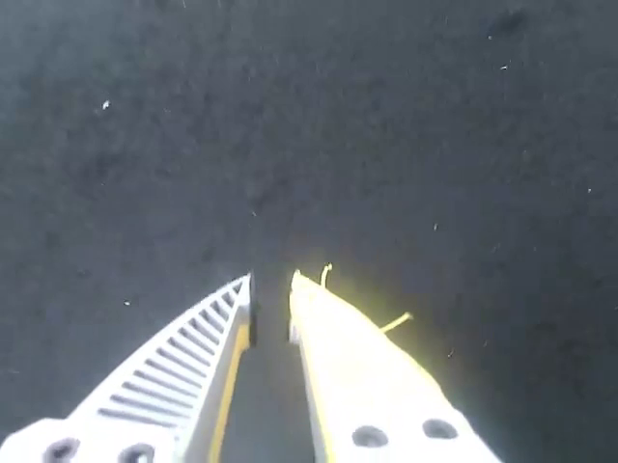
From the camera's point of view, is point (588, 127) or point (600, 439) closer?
point (600, 439)

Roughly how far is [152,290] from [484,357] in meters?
0.145

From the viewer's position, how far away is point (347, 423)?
7.5cm

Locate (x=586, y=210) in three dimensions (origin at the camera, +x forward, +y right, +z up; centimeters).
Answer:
(21.8, 14.3, 0.7)

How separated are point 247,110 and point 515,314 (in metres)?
0.164

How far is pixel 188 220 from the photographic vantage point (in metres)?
0.205

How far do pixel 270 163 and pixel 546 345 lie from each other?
15.0cm

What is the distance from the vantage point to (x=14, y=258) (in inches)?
7.70

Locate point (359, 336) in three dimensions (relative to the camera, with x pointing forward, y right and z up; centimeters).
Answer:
(9.8, 1.4, -2.5)

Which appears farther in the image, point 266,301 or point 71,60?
point 71,60

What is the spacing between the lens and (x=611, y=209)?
8.56 inches

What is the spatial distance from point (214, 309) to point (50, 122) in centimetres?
16.9

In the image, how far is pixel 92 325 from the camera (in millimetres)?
186

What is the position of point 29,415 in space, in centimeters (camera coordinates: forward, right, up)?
(17.6, -10.8, -7.6)

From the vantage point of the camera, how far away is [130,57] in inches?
9.70

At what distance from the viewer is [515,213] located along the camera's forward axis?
0.219m

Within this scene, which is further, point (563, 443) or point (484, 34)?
point (484, 34)

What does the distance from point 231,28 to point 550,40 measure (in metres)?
0.197

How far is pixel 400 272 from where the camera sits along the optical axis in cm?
20.7

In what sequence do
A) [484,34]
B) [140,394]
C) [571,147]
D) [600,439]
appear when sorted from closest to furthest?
[140,394]
[600,439]
[571,147]
[484,34]

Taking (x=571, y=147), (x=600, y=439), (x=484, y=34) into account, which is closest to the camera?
(x=600, y=439)

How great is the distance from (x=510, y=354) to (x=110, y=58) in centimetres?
25.1

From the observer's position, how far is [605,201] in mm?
220
